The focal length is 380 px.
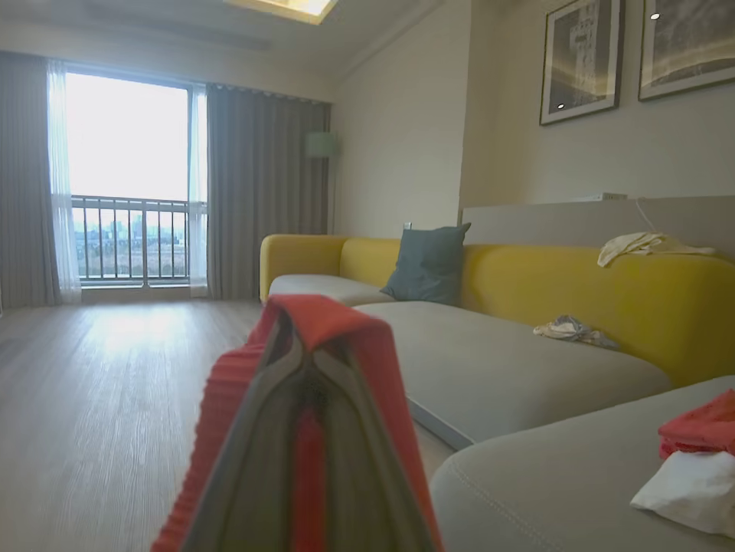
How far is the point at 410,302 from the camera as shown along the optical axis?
184.3cm

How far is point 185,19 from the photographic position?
269.3 centimetres

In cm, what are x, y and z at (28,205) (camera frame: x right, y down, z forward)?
(-260.0, -54.4, 251.5)

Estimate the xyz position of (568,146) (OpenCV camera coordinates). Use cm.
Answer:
(105.6, -68.5, 208.9)

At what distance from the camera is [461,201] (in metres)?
2.397

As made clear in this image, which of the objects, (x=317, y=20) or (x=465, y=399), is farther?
(x=317, y=20)

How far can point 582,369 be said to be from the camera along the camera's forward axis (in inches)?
42.18

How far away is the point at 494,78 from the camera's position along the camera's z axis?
7.896 feet

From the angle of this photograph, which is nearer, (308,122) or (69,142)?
(69,142)

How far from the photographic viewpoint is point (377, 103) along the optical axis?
3.121 metres

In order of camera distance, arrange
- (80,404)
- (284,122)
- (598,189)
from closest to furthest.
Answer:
1. (80,404)
2. (598,189)
3. (284,122)

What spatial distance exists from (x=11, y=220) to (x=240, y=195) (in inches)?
71.24

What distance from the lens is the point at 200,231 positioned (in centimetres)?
338.0

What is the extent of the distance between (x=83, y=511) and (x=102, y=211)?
291.4 centimetres

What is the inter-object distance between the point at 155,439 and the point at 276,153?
2.945 metres

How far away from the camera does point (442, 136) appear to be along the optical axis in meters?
2.497

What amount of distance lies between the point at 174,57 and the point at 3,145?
1495 mm

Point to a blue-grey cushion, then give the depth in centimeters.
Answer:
(428, 264), 197.7 centimeters
